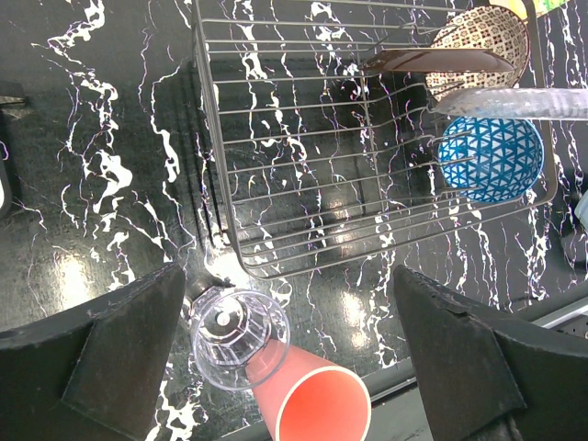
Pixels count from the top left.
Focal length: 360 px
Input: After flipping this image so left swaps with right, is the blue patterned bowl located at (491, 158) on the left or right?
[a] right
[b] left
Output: [b] left
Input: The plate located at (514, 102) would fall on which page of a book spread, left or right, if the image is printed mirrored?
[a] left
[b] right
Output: [a] left
